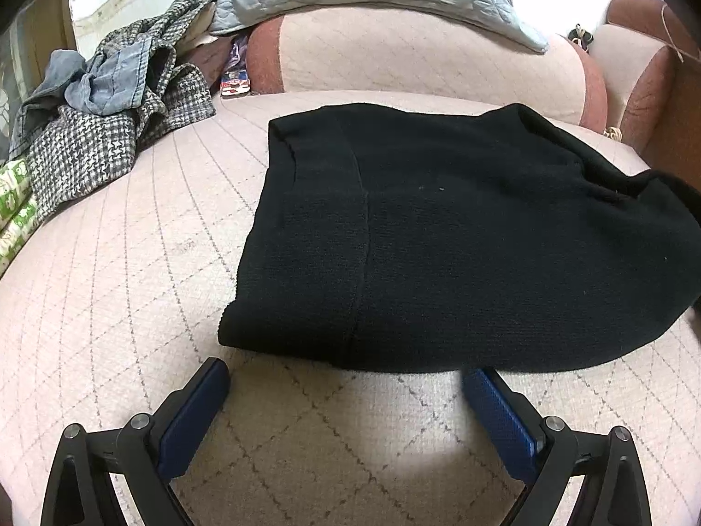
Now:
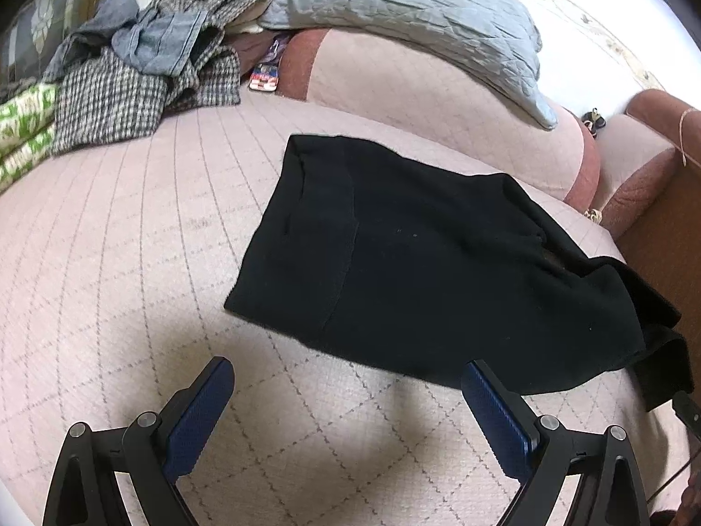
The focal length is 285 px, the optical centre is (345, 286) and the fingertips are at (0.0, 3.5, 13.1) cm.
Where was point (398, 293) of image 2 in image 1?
[441, 262]
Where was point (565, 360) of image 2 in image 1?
[648, 303]
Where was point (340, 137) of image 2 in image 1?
[325, 107]
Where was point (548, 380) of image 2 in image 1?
[636, 332]
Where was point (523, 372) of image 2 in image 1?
[611, 328]
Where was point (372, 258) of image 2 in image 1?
[396, 227]
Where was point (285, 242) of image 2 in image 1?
[283, 236]
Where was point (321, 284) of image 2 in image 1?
[337, 276]
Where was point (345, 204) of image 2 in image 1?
[349, 175]
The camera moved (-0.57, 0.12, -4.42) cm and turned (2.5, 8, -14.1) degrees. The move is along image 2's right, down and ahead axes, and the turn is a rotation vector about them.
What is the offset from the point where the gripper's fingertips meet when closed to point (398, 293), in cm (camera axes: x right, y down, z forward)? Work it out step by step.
Same point in image 1: (441, 262)
Lens distortion: small
Corrected for the turn = (441, 262) rotated by (-2.5, -8, 14.1) degrees = (400, 293)
Disparity in x = 400 - 398 = 2 px, too small to triangulate
Estimated depth ≈ 17.8 cm
Right of the camera = (x - centre x) × depth / focal length = (398 - 345) × 17.8 / 285 = 3.3 cm
Down from the camera = (y - centre y) × depth / focal length = (293 - 286) × 17.8 / 285 = 0.4 cm
Offset = (right, down, depth) - fingertips = (3.3, 0.4, 17.8) - (0.0, 3.5, 13.1) = (3.3, -3.1, 4.7) cm
Would the fingertips close on that exact spot? no
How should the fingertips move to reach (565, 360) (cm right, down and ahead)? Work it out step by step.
Same point in image 1: (648, 303)
Lens distortion: too large to triangulate
Estimated depth ≈ 16.3 cm
Right of the camera ≈ 16.6 cm
Down from the camera ≈ 5.6 cm
Offset = (right, down, depth) - fingertips = (16.6, 5.6, 16.3) - (0.0, 3.5, 13.1) = (16.6, 2.1, 3.2) cm
Would the fingertips close on that exact spot? no
